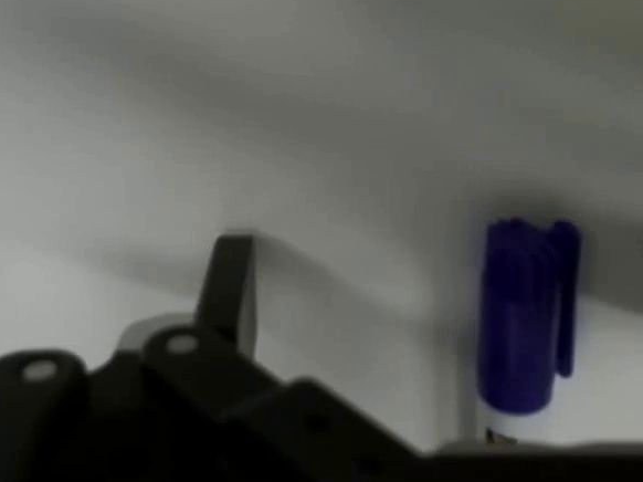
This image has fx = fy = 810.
What is the longest measurement of the blue cap at pixel (518, 314)?
Answer:
39 millimetres
